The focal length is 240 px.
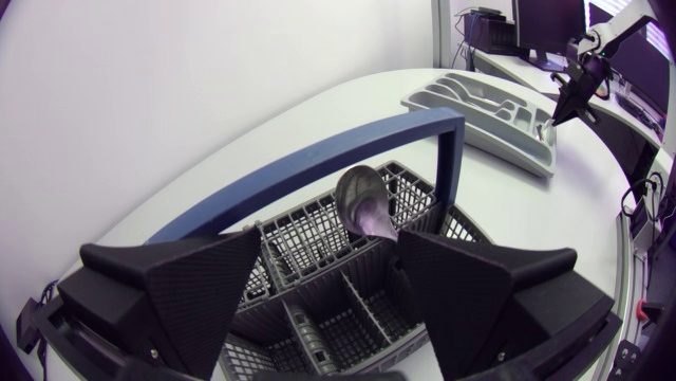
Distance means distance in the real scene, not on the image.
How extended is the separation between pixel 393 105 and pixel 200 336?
0.629 m

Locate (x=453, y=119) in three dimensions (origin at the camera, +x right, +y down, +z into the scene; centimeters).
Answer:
(7.5, -3.2, 12.7)

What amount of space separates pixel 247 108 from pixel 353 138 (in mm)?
577

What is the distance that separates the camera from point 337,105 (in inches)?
25.43

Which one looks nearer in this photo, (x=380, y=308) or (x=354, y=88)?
(x=380, y=308)

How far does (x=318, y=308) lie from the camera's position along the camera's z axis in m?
0.192

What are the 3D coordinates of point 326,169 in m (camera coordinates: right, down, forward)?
(-0.001, -0.001, 0.101)

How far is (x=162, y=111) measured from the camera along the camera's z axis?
0.449m

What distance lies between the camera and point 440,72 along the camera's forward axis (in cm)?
76.2

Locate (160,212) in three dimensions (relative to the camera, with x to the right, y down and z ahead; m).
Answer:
(-0.371, 0.088, 0.430)

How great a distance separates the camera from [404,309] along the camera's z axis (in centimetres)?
20.7

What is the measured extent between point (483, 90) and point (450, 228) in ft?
1.820

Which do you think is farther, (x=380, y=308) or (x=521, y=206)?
(x=521, y=206)

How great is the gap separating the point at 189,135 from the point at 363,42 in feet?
2.250

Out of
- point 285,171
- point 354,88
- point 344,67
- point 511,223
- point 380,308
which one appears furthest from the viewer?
point 344,67

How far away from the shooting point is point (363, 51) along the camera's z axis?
821 mm

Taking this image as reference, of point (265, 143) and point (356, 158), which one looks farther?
point (265, 143)

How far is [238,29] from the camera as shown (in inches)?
19.60

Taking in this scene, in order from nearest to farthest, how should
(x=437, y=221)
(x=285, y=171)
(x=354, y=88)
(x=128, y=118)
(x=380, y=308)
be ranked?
1. (x=285, y=171)
2. (x=437, y=221)
3. (x=380, y=308)
4. (x=128, y=118)
5. (x=354, y=88)

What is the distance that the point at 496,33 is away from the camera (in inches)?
34.02

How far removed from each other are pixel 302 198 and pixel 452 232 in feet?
0.837

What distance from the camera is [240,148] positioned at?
560 mm

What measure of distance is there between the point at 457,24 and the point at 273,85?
1.281m
